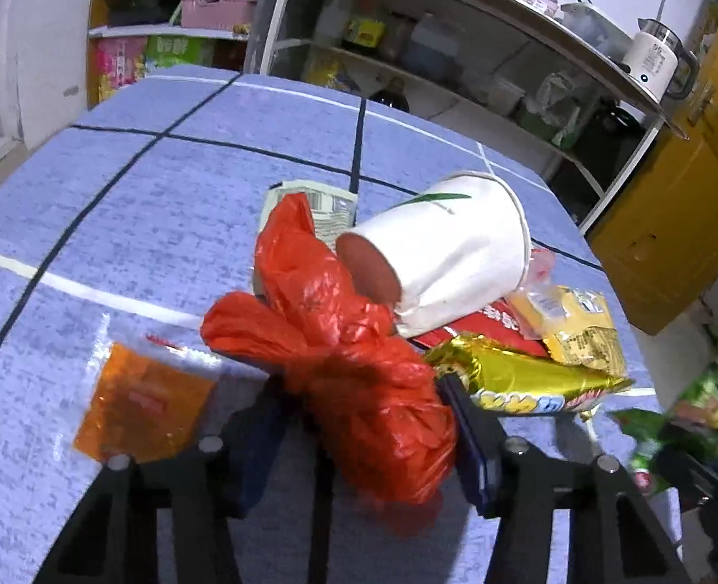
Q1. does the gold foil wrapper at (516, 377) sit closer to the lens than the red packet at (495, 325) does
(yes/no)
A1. yes

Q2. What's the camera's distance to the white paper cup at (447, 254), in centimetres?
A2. 12.7 centimetres

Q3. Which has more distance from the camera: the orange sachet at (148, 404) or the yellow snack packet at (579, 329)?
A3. the yellow snack packet

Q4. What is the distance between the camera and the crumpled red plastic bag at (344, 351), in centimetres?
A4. 9.6 centimetres

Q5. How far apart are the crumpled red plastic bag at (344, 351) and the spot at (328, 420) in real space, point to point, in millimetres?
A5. 22 millimetres

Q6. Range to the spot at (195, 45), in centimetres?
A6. 66.3 centimetres

